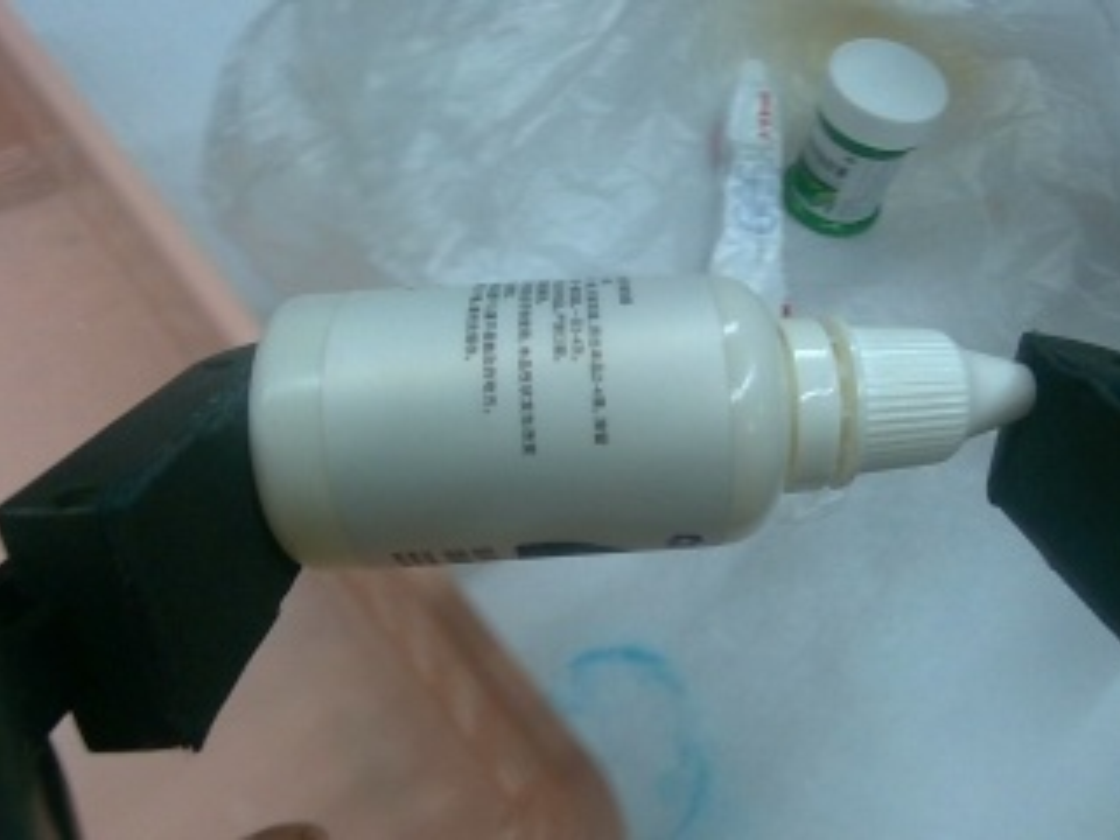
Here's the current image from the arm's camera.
Would pulling the white cap at (887, 89) to the right bring it closer to the centre of the photo?

no

After rotating the image 360 degrees, does the small white bottle at (558, 414) appear to the left of the white cap at (887, 89)?

yes

In a Cartesian frame with y pointing up over the image, would subtracting the y of the white cap at (887, 89) from the y of the small white bottle at (558, 414) give a positive or negative number?

negative

